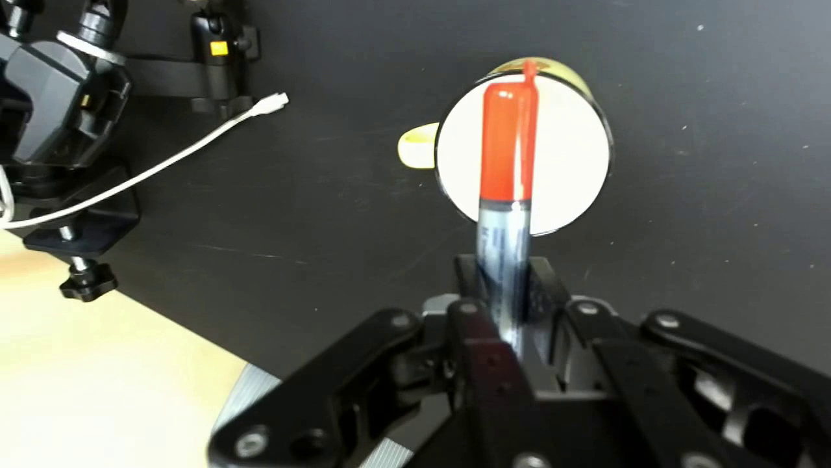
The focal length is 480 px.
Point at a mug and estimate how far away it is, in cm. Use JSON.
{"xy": [439, 147], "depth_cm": 27.6}
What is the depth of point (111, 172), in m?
0.457
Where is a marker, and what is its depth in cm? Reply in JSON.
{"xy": [511, 98], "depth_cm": 14.7}
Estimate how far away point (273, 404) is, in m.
0.091
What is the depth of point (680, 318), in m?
0.120
